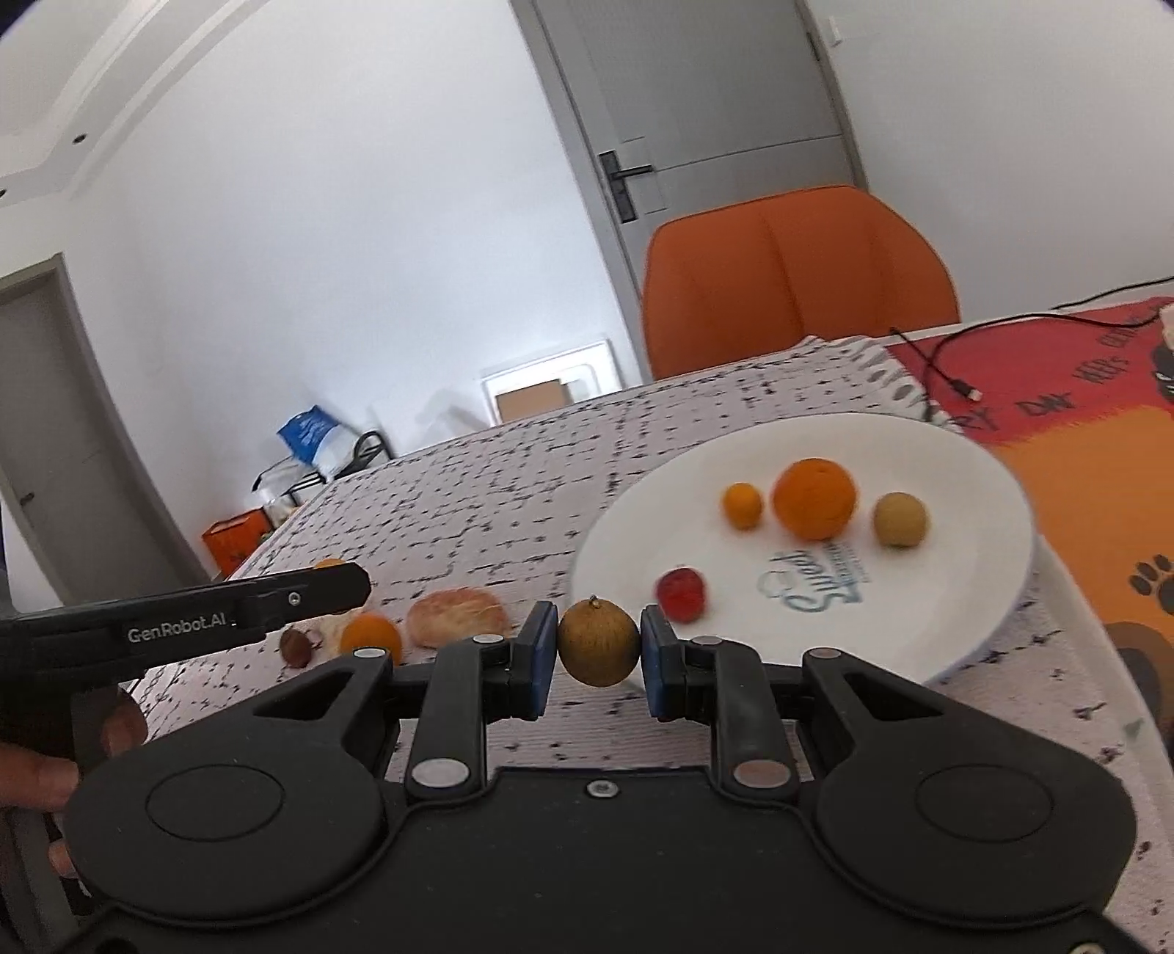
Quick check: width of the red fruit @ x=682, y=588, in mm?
About 21 mm
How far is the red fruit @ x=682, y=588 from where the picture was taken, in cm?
About 23 cm
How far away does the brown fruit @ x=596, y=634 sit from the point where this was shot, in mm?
About 119 mm
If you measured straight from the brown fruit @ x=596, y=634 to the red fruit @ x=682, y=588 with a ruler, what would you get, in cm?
About 12 cm
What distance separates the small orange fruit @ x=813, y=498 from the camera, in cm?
About 24 cm
